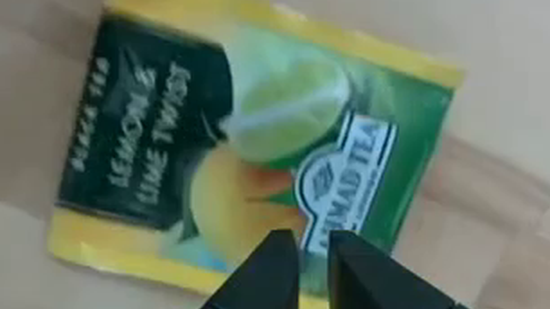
1. How far is the spot at x=500, y=275 from where the picture was taken? Round it. Tell me briefly.
Looks like 15 centimeters.
2. How far is the sachet located at x=236, y=132 from the spot at x=399, y=155? Round it. Tell me briefly.
4 centimeters or so.
3. Is the sachet located at x=236, y=132 at less than 7.9 centimeters from the camera? (yes/no)
no
4. Depth to the spot at x=356, y=103, please. Round it. Tell me briefly.
The depth is 13 centimeters.
